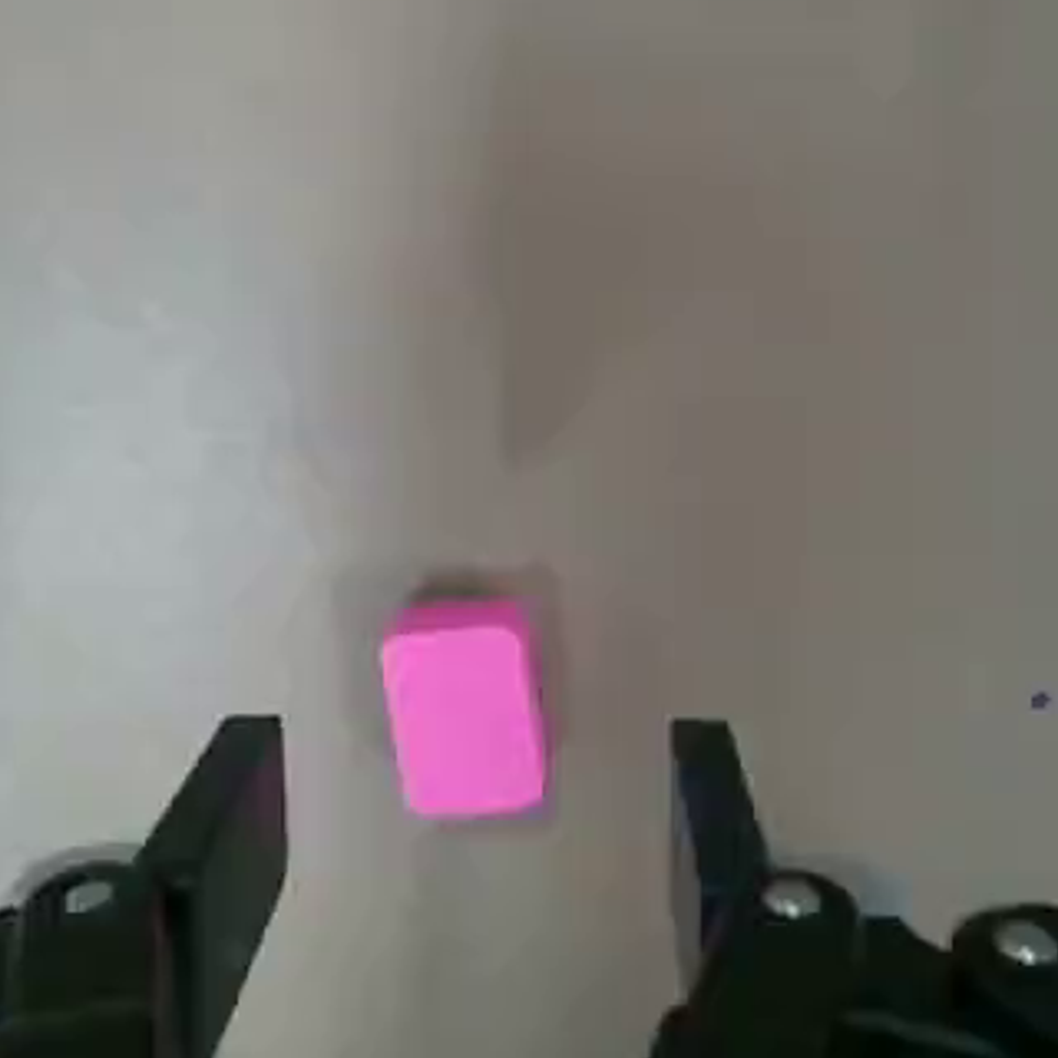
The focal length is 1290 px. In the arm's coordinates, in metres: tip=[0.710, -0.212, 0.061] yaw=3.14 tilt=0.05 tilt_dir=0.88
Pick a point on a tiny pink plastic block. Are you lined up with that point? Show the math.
Tiny pink plastic block: pixel (457, 659)
Spot straight below the gripper: (511, 628)
Gap right in the image ≈ -0.009 m
Gap up in the image ≈ -0.005 m
Image right, in the arm's axes = (cos(yaw), sin(yaw)) = (cos(3.14), sin(3.14)) = (-1.000, 0.002)
Image up, in the arm's axes = (-sin(yaw), cos(yaw)) = (-0.002, -1.000)
Move = gap right * image right + gap up * image up = -0.009 * (-1.000, 0.002) + (-0.005) * (-0.002, -1.000) = (0.009, 0.005) m
Target = tip + move = (0.710, -0.212) + (0.009, 0.005) = (0.719, -0.207) m
Distance to move = sqrt(0.009^2 + 0.005^2) = 0.010 m
Lined up (within 0.02 m)? 0.010 < 0.02, so yes
